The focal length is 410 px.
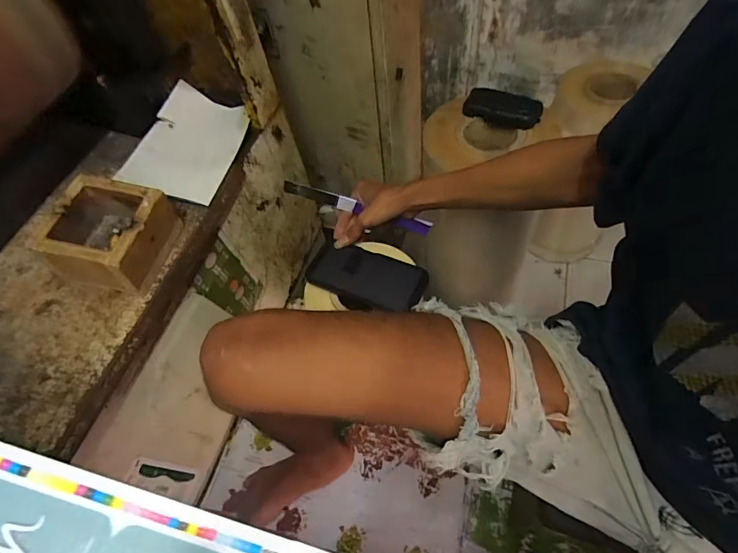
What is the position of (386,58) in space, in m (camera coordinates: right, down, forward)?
(0.033, -0.422, 0.796)

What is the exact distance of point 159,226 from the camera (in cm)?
54.2

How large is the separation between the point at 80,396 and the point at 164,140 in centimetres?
40.0

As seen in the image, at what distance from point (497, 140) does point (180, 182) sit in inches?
19.01

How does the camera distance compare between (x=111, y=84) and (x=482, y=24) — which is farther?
(x=482, y=24)

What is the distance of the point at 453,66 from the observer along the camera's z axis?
101.5 cm

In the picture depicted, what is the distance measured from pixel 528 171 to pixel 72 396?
0.575m

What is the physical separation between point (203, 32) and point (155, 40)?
0.075 m

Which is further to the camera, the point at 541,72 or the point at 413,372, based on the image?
the point at 541,72

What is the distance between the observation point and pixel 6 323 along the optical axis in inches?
20.37

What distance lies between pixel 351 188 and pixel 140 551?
0.984 m

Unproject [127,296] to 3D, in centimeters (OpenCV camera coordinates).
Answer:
(-31.7, 2.6, 54.0)

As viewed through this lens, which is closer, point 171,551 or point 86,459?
point 171,551

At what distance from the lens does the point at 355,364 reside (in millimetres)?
341

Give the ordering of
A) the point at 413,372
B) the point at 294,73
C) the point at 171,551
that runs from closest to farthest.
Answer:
the point at 171,551 < the point at 413,372 < the point at 294,73

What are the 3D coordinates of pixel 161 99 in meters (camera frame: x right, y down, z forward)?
(-0.355, -0.304, 0.705)

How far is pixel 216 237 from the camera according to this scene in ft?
2.136

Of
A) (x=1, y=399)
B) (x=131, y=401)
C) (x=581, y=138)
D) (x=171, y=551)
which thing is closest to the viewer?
(x=171, y=551)

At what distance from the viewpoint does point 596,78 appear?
730 millimetres

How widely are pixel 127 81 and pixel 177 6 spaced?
0.144 m

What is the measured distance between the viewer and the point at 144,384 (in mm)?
567

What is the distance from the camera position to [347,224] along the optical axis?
25.35 inches

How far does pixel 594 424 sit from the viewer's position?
0.376 m
